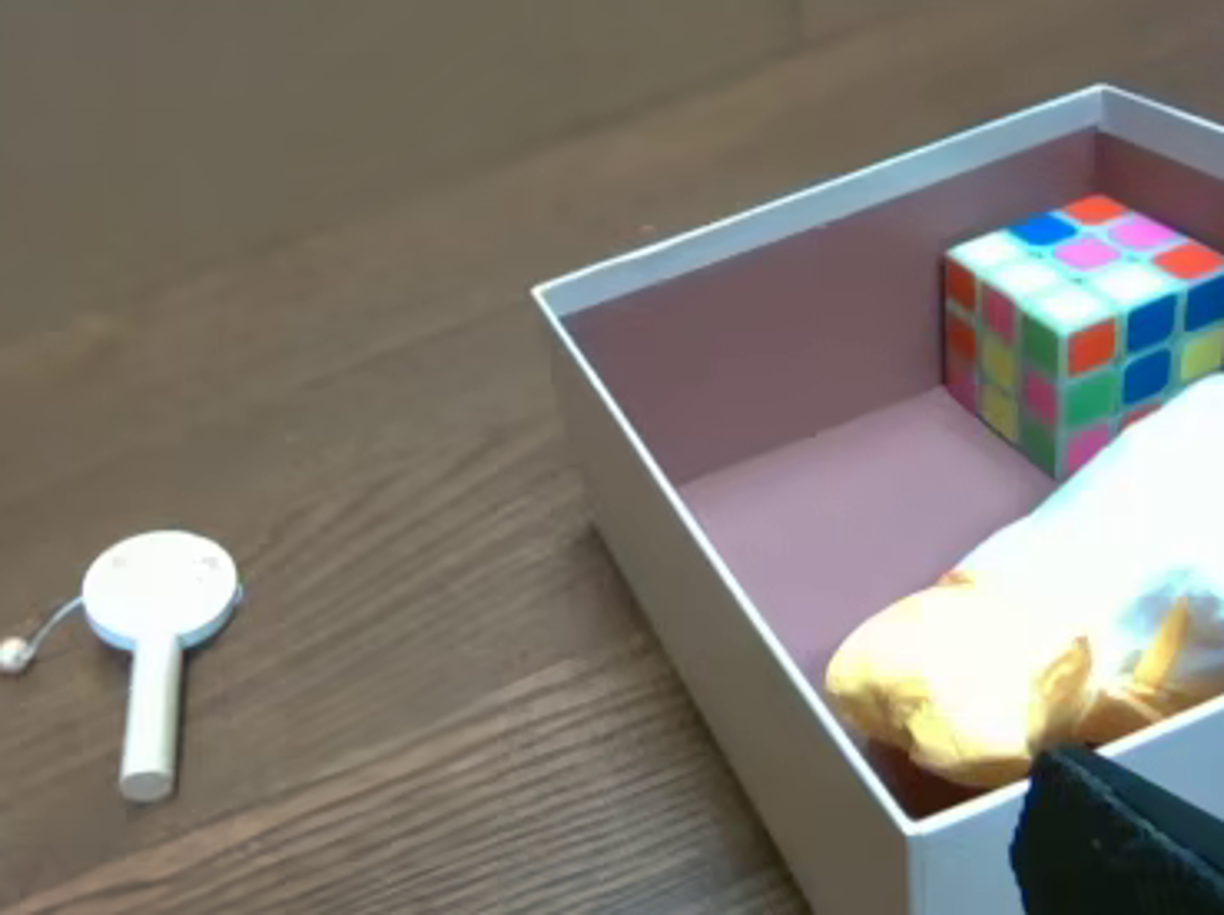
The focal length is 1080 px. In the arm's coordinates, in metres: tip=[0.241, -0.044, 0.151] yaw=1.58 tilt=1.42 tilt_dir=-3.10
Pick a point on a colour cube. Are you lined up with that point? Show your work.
Colour cube: at (1083, 293)
Going straight down, the gripper lands: below the picture
Offset right in the picture: about 0.146 m
Offset up in the picture: about 0.208 m
Picture right, in the arm's axes = (cos(yaw), sin(yaw)) = (cos(1.58), sin(1.58)) = (-0.009, 1.000)
Picture up, in the arm's axes = (-sin(yaw), cos(yaw)) = (-1.000, -0.009)
Move = offset right * picture right + offset up * picture up = 0.146 * (-0.009, 1.000) + 0.208 * (-1.000, -0.009) = (-0.209, 0.144) m
New position = tip + move = (0.241, -0.044) + (-0.209, 0.144) = (0.032, 0.100) m
Distance to move = sqrt((-0.209)^2 + 0.144^2) = 0.254 m
Lined up (within 0.02 m)? 0.254 >= 0.02, so no
